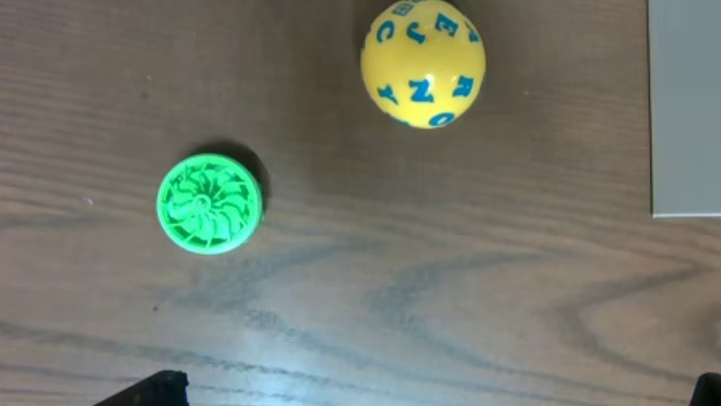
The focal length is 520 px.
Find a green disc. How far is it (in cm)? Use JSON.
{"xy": [208, 198], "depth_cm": 26.7}
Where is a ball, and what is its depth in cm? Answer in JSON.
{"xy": [422, 55], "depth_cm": 24.7}
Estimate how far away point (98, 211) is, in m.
0.281
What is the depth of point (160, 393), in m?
0.088
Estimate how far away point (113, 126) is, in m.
0.283
